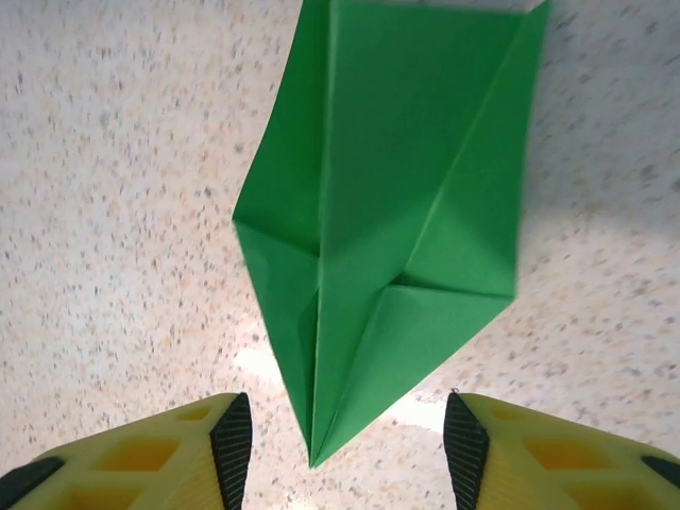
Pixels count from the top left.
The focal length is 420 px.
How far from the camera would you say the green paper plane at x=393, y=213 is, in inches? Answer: In this image, the depth of the green paper plane at x=393, y=213 is roughly 6.0 in.
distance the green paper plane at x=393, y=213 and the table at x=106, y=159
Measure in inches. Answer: The actual distance between the green paper plane at x=393, y=213 and the table at x=106, y=159 is close to 6.4 in.
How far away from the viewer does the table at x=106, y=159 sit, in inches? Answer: The picture puts the table at x=106, y=159 at a depth of 8.6 in.
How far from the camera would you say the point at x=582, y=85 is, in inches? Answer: The picture puts the point at x=582, y=85 at a depth of 5.7 in.
